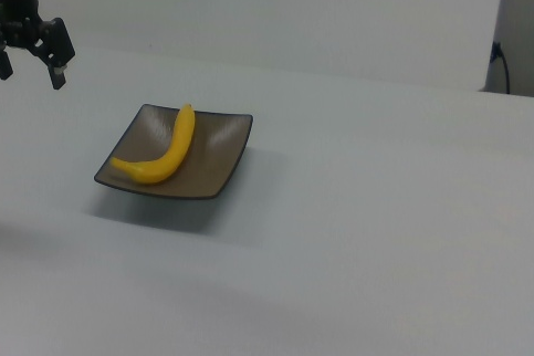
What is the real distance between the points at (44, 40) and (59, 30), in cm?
4.5
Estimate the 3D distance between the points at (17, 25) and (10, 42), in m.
0.04
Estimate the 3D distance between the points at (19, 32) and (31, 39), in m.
0.02
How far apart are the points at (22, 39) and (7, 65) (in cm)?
9.8
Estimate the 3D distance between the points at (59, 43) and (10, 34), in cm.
7.4
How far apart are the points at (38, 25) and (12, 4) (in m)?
0.05
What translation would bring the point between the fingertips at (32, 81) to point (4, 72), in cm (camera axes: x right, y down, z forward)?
-4.2, -1.3, 1.0
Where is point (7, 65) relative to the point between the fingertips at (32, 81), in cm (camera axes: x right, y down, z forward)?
-3.9, -2.2, 1.2
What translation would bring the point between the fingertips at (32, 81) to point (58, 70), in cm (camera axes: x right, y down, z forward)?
4.4, -1.4, -4.6
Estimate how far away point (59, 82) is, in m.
0.91
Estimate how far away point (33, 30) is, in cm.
87.0
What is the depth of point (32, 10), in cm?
86.4
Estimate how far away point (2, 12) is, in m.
0.84
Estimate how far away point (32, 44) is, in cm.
88.1
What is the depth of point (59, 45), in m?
0.87
